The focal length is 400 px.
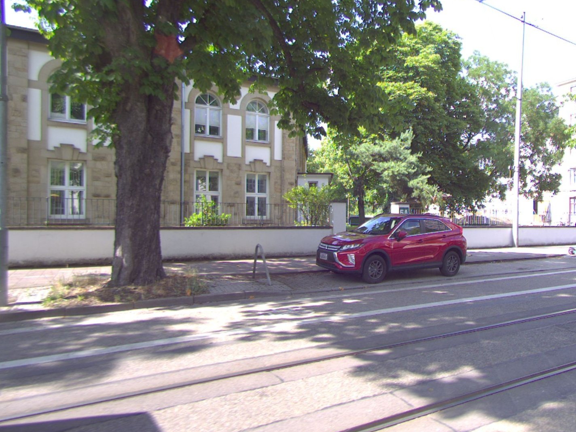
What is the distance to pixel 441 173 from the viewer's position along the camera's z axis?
2702 cm

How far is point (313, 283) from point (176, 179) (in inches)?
434

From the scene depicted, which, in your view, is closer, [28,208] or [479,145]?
[28,208]

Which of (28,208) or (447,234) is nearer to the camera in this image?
(447,234)

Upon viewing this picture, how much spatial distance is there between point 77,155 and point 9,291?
408 inches

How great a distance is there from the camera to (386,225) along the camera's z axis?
11.5 m

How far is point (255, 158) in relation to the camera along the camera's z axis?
19.7 m

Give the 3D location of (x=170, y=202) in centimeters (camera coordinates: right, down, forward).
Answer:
(-511, -56, 1812)

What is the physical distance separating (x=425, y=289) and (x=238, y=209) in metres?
12.5

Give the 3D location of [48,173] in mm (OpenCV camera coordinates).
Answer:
(-9523, -1654, 16991)

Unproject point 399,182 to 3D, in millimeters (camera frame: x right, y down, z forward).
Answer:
(6157, -1799, 21501)

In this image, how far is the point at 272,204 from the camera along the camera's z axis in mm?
20191

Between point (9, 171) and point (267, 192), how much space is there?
33.6 ft

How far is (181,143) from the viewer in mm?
18285

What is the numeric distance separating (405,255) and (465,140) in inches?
1083

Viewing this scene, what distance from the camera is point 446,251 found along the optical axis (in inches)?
417

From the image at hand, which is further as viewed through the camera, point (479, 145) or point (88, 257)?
point (479, 145)

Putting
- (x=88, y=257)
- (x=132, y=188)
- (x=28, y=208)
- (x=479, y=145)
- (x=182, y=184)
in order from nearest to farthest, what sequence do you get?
1. (x=132, y=188)
2. (x=88, y=257)
3. (x=28, y=208)
4. (x=182, y=184)
5. (x=479, y=145)

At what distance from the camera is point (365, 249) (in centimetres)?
953

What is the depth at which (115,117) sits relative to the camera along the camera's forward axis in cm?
767

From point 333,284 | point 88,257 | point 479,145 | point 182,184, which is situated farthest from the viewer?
point 479,145

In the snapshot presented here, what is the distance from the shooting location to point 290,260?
12169mm

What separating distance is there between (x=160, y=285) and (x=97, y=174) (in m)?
10.9
